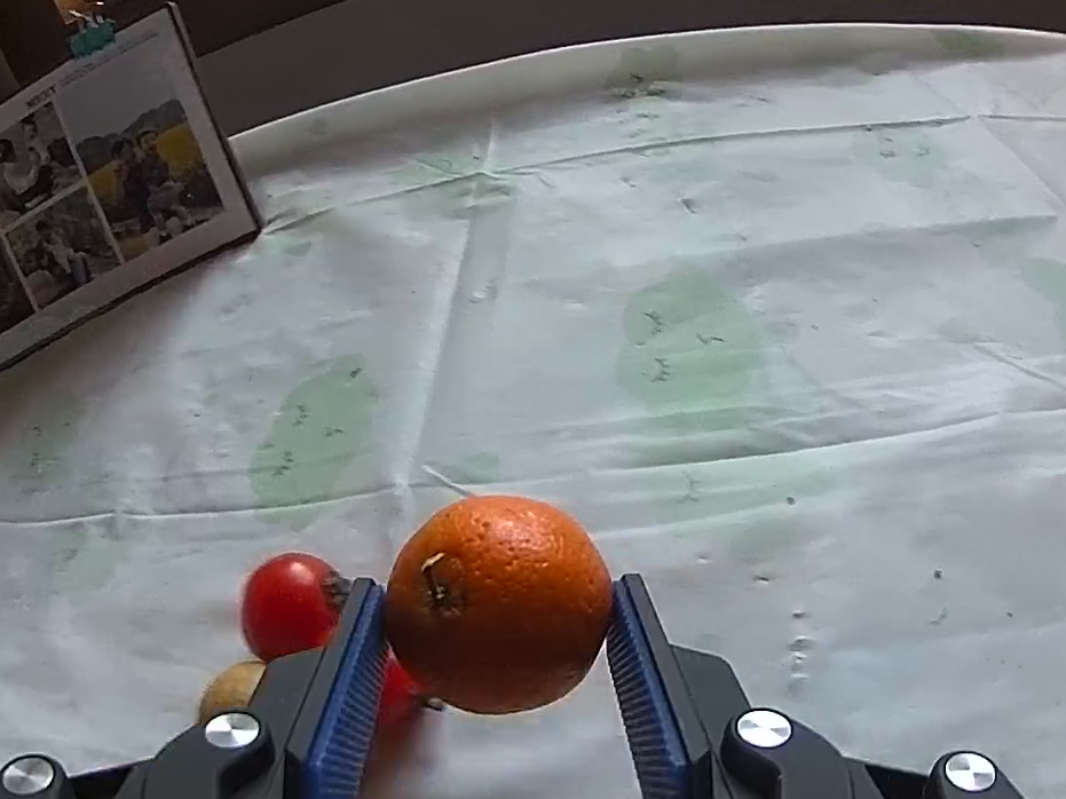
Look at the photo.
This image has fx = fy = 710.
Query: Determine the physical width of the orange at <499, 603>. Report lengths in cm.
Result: 3.7
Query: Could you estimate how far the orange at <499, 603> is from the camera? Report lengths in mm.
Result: 105
